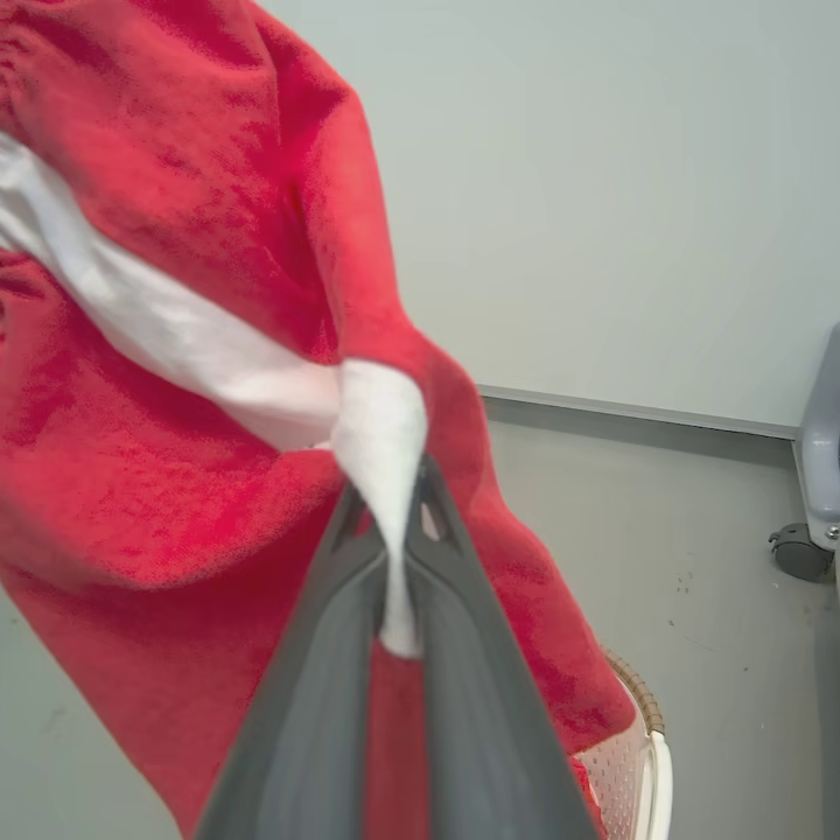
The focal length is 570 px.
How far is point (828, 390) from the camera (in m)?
0.703
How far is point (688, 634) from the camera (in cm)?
63.1
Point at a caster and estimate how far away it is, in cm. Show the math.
Position in the image: (803, 558)
Edges: (779, 530), (825, 581)
Span in the image = √((825 - 779)² + (581 - 530)²) = 69 px
Actual span ≈ 7.6 cm
Depth = focal length · actual span / span in the image = 570 · 7.6 / 69 = 62.8 cm
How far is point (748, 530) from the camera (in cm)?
74.0
